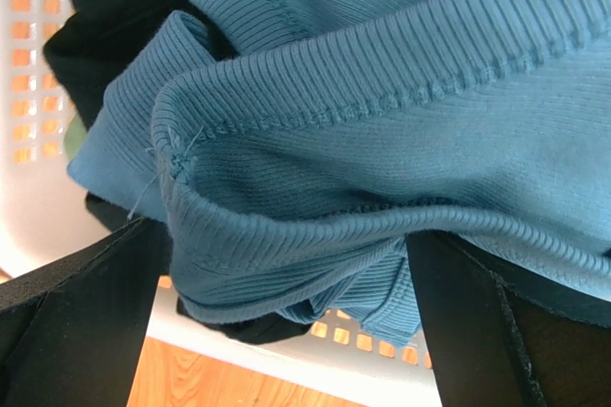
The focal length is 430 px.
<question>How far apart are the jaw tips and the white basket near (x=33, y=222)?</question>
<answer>Something like 0.116 meters.</answer>
